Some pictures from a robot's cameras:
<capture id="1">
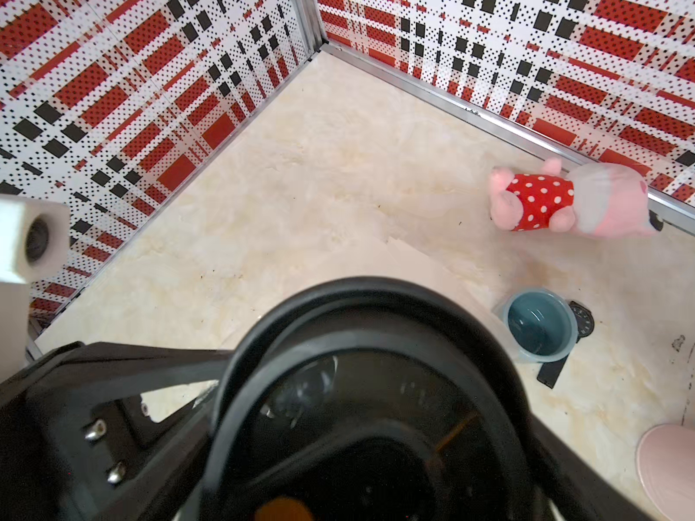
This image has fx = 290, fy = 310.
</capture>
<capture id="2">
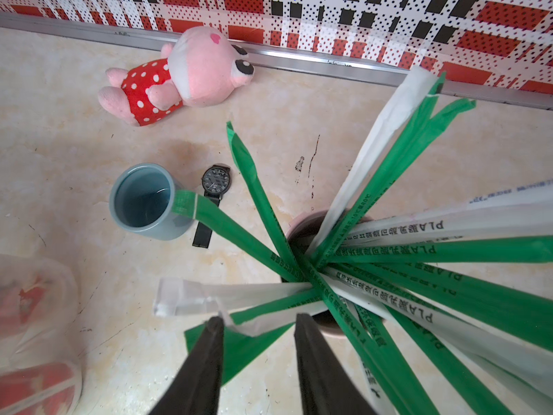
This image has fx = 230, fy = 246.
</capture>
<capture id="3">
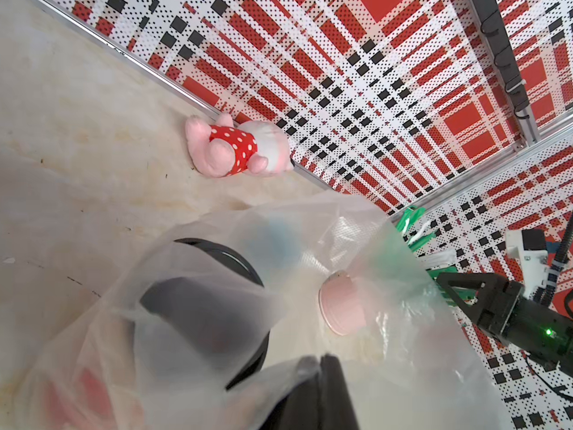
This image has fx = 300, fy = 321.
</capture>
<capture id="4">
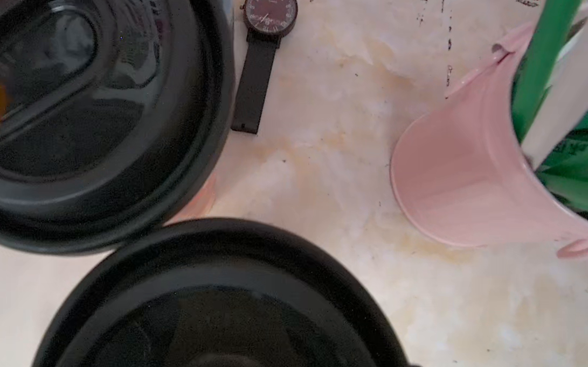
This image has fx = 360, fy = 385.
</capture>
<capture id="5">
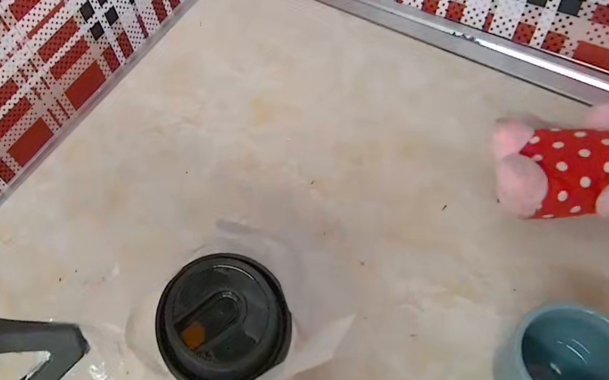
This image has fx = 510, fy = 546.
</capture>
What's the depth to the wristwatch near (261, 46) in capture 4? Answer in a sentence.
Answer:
The picture puts the wristwatch near (261, 46) in capture 4 at a depth of 0.278m.
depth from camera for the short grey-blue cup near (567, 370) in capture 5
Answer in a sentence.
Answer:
The short grey-blue cup near (567, 370) in capture 5 lies at roughly 0.465m from the camera.
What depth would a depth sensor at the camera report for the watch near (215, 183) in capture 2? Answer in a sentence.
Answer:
The z-distance from the camera to the watch near (215, 183) in capture 2 is 0.321m.
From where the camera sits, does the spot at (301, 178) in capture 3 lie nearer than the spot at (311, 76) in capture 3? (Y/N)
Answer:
N
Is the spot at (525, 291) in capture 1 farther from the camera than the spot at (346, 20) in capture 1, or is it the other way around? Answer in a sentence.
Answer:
When the spot at (525, 291) in capture 1 and the spot at (346, 20) in capture 1 are compared by camera distance, the farther is the spot at (346, 20) in capture 1.
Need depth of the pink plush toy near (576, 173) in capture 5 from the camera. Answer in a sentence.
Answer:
The camera is separated from the pink plush toy near (576, 173) in capture 5 by 0.484m.
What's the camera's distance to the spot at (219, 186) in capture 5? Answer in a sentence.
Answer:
The camera is separated from the spot at (219, 186) in capture 5 by 0.577m.
